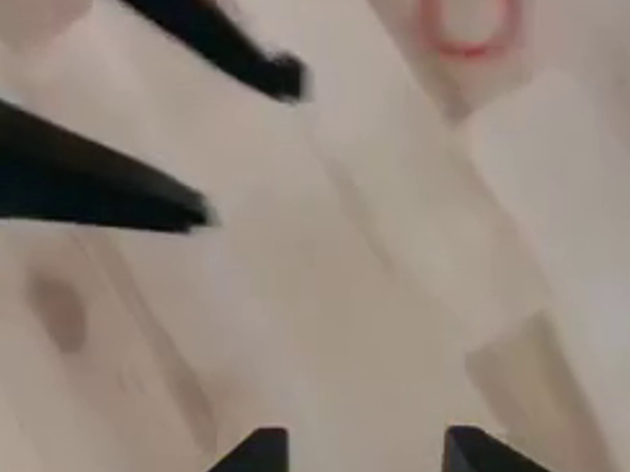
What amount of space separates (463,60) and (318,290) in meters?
0.095

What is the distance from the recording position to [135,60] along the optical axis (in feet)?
1.076

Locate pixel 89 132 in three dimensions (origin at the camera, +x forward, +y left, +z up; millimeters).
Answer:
(326, 87, 39)

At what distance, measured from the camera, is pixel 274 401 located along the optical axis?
287 millimetres

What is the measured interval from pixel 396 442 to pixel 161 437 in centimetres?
8.4

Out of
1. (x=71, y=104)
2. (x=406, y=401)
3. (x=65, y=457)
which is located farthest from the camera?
(x=71, y=104)

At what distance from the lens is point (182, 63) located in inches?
12.74

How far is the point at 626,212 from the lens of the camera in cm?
27.6

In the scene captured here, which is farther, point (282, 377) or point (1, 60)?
point (1, 60)

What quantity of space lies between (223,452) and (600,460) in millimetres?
126

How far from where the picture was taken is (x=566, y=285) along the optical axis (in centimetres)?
27.5

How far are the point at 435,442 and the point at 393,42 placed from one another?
14.1 cm

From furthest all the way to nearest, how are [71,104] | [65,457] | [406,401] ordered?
[71,104] → [65,457] → [406,401]

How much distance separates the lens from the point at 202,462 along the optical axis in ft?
0.944

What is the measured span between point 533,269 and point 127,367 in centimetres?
14.7

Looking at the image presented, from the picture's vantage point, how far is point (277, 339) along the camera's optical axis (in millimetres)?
292

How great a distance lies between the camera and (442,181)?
0.292m

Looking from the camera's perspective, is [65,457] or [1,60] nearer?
[65,457]

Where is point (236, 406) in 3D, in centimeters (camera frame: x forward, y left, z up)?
(29.0, 2.8, -6.0)

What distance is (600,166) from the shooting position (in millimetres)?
281

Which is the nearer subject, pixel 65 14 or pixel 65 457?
pixel 65 457

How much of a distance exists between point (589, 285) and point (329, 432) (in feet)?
0.325

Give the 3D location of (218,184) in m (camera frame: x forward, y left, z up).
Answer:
(0.309, 0.035, 0.018)
